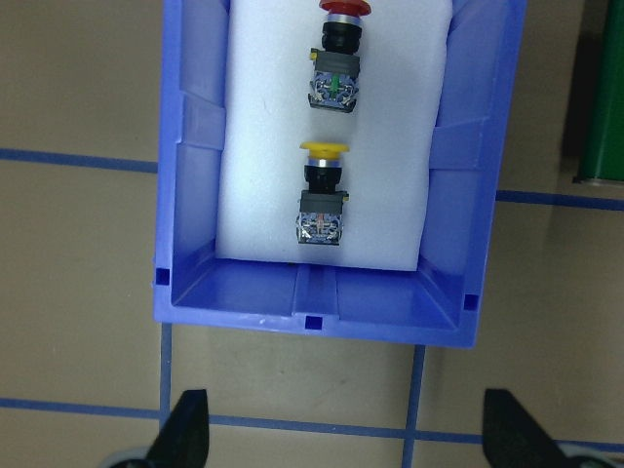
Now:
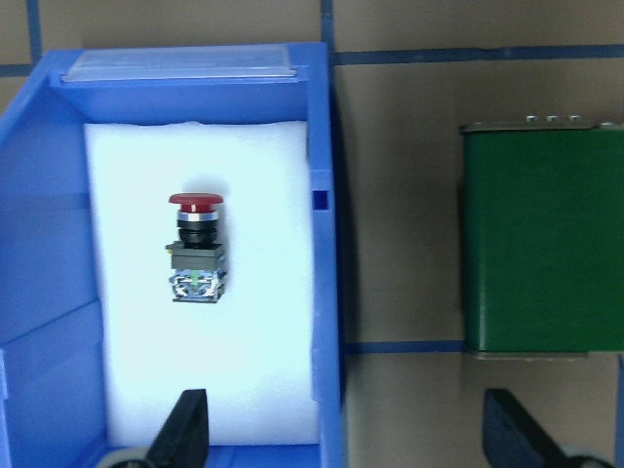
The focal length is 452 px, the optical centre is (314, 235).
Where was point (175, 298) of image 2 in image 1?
[312, 103]
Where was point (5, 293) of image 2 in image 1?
[185, 42]
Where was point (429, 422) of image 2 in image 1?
[512, 271]
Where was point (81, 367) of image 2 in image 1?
[211, 163]
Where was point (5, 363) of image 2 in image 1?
[184, 105]
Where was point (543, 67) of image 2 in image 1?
out of view
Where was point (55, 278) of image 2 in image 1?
[206, 60]
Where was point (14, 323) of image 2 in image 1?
[187, 76]
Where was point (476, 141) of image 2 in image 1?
out of view
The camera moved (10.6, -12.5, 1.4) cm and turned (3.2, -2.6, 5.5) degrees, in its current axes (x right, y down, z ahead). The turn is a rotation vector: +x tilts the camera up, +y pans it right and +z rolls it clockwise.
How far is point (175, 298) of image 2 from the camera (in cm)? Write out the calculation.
Match in image 1: (312, 103)
Lens distortion: small
With the camera's turn undone = (312, 103) rotated by (-3.2, 2.6, -5.5) degrees = (321, 130)
Parallax in y = 130 − 298 = -168 px
Pixels from centre = 130 − 235 = -105 px
Depth = (focal length × move down − pixels from centre × move ahead) / parallax = (452 × (-12.5) − (-105) × 1.4) / (-168) = (-5650 − (-147)) / (-168) = -5503 / (-168) = 32.8 cm
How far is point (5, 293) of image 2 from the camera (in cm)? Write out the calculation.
Match in image 1: (185, 42)
Lens distortion: small
With the camera's turn undone = (185, 42) rotated by (-3.2, 2.6, -5.5) degrees = (193, 85)
Parallax in y = 85 − 293 = -208 px
Pixels from centre = 85 − 235 = -150 px
Depth = (focal length × move down − pixels from centre × move ahead) / parallax = (452 × (-12.5) − (-150) × 1.4) / (-208) = (-5650 − (-210)) / (-208) = -5440 / (-208) = 26.2 cm
